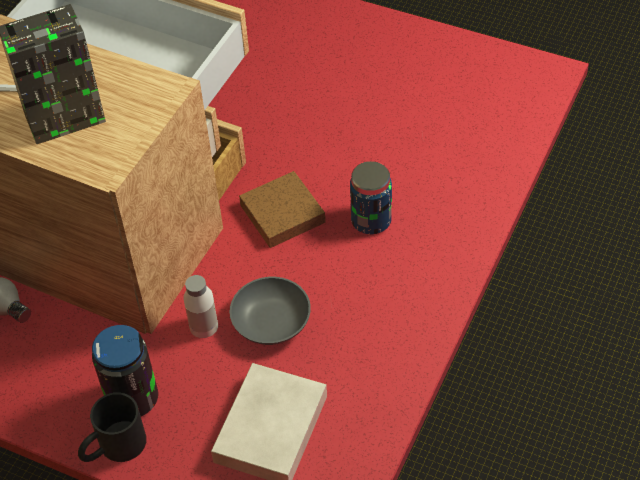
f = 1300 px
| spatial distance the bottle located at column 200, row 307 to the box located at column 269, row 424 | 21 centimeters |
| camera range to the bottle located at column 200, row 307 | 191 centimeters |
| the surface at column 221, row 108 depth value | 227 centimeters |
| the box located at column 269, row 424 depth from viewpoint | 184 centimeters |
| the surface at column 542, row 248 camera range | 282 centimeters |
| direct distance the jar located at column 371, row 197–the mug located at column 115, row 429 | 52 centimeters |
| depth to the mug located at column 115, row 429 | 188 centimeters |
